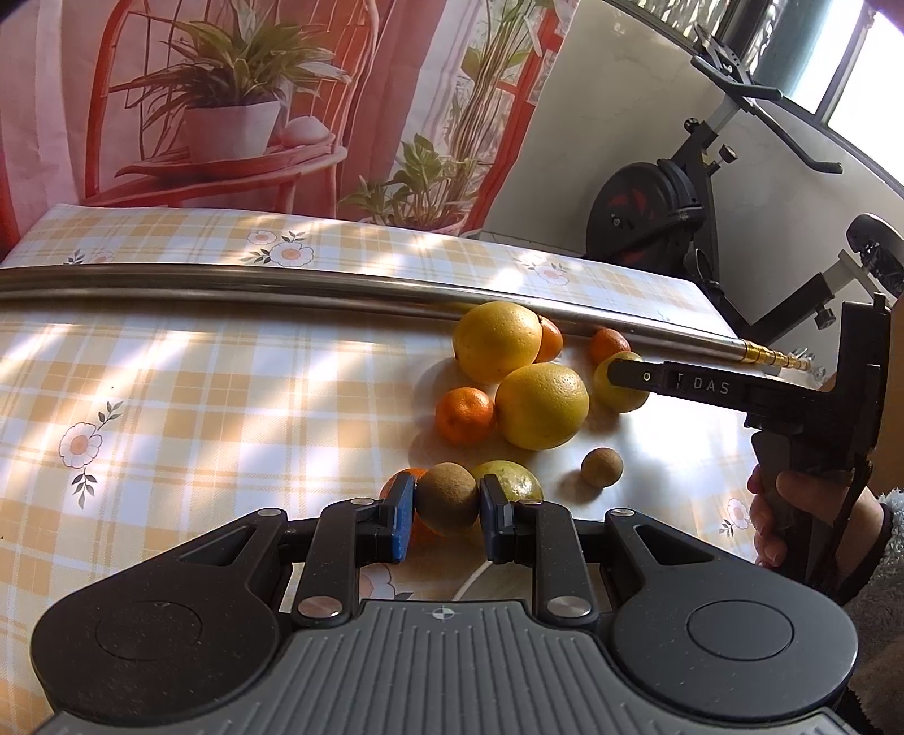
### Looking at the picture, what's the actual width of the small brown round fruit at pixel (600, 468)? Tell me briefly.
1.1 inches wide.

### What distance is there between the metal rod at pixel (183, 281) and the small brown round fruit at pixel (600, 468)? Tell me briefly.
Roughly 12.1 inches.

